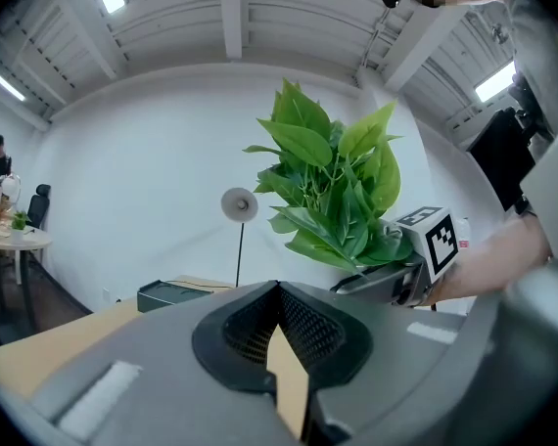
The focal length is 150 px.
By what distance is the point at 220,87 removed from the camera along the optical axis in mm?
929

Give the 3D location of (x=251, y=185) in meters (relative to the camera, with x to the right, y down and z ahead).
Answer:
(-0.180, -0.243, 0.923)

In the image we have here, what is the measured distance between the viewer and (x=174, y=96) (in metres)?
0.86

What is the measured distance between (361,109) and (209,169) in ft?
4.85

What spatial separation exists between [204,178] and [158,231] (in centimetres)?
47.1

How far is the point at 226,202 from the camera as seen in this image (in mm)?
525

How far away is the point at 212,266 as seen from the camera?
846mm

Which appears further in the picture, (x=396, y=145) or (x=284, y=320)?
(x=396, y=145)

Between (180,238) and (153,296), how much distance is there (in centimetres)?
54.6

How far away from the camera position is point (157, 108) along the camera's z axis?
834mm

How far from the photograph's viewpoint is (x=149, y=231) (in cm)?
79.8

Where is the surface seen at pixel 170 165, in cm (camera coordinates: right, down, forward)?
(-75.7, -39.3, 84.5)

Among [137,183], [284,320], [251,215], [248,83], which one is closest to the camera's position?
[284,320]

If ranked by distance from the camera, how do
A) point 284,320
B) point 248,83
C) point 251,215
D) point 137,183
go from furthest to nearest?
point 248,83, point 137,183, point 251,215, point 284,320

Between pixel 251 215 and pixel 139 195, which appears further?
pixel 139 195

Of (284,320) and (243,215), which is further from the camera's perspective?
(243,215)

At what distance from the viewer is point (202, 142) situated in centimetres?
88.7

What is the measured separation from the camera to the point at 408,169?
2.751ft

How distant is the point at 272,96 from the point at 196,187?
974mm

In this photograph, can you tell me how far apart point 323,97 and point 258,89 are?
1.953 feet

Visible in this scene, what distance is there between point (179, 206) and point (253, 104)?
964 millimetres

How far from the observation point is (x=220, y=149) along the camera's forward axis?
2.969 ft

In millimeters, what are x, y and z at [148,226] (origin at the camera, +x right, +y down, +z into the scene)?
(-878, 36, 798)
